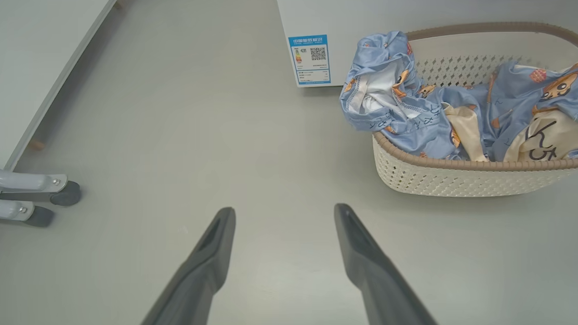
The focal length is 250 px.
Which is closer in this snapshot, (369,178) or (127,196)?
(369,178)

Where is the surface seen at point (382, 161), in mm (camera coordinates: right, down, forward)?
(132, 0, 363)

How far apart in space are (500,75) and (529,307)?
327 mm

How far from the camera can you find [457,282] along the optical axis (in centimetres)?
35.1

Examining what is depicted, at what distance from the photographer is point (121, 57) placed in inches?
31.97

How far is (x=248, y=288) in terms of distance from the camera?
0.401 meters

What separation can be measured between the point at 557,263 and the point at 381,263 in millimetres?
450

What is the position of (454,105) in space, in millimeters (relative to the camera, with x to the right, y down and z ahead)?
(263, -91, 416)

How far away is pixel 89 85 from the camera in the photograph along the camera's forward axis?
2.545ft

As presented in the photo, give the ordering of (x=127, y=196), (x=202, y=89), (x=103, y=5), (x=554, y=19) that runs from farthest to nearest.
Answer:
(x=103, y=5)
(x=202, y=89)
(x=127, y=196)
(x=554, y=19)

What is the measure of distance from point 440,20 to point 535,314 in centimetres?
42.5

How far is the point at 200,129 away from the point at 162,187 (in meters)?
0.157

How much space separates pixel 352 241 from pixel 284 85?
1.856 ft

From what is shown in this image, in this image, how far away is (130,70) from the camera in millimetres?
765

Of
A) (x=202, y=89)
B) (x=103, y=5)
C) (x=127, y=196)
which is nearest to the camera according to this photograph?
(x=127, y=196)

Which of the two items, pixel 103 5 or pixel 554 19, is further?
pixel 103 5

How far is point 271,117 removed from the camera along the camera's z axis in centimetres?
56.9

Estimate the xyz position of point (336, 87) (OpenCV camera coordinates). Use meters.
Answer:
(0.104, -0.165, 0.575)

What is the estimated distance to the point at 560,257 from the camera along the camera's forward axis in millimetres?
340

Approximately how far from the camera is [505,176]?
11.90 inches

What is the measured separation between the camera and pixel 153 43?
32.05 inches

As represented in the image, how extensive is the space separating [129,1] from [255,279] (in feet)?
3.862

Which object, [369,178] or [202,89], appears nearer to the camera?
[369,178]
